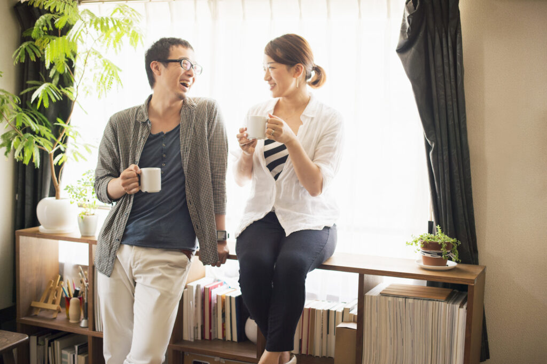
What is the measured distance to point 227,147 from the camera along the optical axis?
1.96 meters

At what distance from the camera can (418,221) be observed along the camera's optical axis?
2.20 meters

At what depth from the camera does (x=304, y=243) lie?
5.77 ft

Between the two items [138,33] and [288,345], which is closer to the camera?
[288,345]

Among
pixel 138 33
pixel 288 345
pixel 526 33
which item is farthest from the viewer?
pixel 138 33

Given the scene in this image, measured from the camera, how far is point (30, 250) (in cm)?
259

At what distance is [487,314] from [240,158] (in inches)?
52.1

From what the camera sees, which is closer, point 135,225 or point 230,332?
point 135,225

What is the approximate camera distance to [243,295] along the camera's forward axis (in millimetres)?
1758

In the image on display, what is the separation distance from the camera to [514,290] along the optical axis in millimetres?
2078

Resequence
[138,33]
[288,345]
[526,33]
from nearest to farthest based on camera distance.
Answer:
[288,345] < [526,33] < [138,33]

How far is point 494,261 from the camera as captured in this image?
2.10m

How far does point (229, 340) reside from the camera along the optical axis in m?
2.22

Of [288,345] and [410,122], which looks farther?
[410,122]

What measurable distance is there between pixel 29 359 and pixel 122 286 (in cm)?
124

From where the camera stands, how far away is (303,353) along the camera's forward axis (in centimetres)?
213

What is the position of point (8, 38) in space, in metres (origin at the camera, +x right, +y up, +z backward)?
(-1.56, 0.85, -2.75)

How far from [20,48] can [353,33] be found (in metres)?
1.73

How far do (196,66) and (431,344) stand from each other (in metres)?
1.45

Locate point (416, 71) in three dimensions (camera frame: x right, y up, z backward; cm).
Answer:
(63, 49, -205)

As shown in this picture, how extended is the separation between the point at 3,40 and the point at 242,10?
4.72ft

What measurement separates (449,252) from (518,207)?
47 centimetres

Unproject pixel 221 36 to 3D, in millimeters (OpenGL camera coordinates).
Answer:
(-278, 785, -2523)
